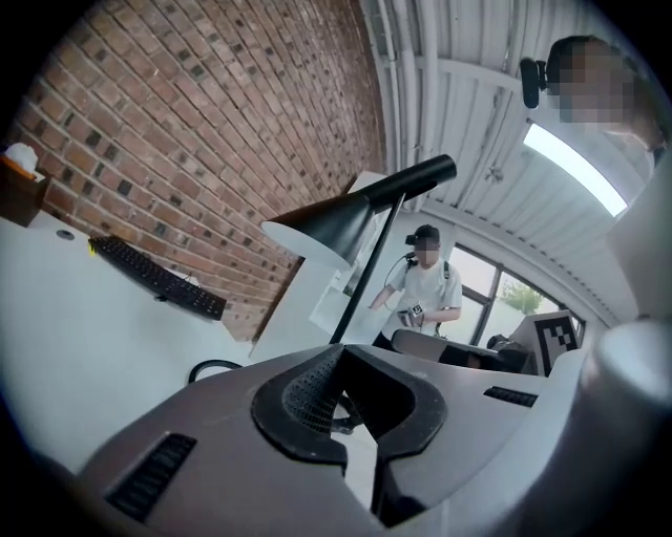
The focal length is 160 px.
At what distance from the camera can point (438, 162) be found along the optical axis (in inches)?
7.23

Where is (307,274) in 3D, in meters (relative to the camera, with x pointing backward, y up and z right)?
(-1.000, -0.041, -0.207)

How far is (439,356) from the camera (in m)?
0.114

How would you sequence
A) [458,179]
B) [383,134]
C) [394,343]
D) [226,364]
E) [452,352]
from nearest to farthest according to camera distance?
[452,352], [394,343], [226,364], [383,134], [458,179]

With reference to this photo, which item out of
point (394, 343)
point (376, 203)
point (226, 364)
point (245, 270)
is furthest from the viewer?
point (245, 270)

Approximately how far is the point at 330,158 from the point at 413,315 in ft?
3.869

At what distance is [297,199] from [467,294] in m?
2.529

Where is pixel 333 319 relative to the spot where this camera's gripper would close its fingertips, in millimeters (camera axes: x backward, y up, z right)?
(-985, -313, -52)

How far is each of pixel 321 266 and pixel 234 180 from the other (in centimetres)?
65.7

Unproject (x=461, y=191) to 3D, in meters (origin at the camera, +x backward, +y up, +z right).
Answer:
(-1.722, 1.042, 1.654)

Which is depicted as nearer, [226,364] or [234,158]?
[226,364]

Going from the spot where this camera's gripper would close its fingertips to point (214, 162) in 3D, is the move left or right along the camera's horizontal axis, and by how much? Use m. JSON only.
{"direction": "left", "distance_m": 0.445}

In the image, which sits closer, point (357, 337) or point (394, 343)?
point (394, 343)

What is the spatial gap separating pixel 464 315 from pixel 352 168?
240.4cm

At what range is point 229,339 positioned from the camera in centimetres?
33.6

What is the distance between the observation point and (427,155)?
1.245 metres

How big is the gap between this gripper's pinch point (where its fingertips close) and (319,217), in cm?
13.7

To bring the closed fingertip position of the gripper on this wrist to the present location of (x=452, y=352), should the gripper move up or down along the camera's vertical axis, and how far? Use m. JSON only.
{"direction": "down", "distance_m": 0.019}

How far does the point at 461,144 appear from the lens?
1176mm

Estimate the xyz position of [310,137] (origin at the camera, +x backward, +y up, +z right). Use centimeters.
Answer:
(-68.6, 68.1, -15.3)

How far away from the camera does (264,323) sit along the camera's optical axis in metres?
1.035

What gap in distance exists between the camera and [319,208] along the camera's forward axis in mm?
190

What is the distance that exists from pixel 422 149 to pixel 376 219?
0.948 m

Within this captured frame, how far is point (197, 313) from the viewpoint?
0.325 metres

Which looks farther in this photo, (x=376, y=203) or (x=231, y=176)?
(x=231, y=176)

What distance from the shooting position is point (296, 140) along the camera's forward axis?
633mm

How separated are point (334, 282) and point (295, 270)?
291 mm
